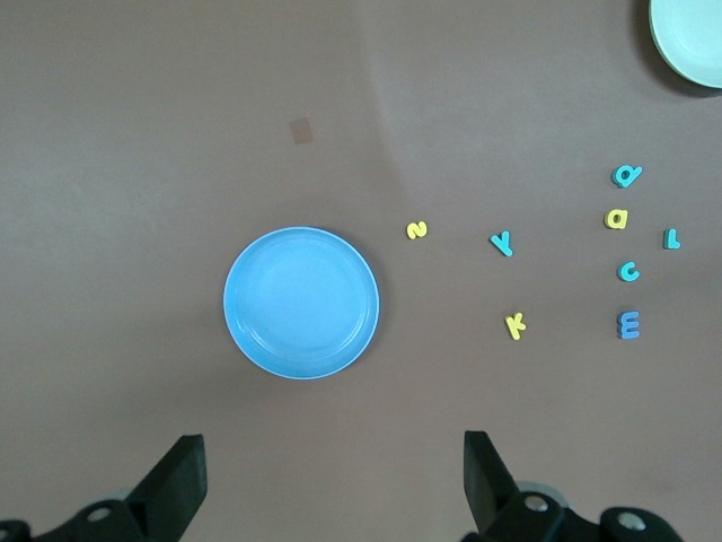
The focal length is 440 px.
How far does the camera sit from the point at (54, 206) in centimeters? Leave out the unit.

55.7

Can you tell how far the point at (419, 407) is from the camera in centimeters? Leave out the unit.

60.3

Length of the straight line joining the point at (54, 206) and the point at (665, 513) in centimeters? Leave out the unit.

94.4

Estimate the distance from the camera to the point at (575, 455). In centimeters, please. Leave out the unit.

61.6

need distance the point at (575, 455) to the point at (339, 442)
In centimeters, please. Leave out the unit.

33.6

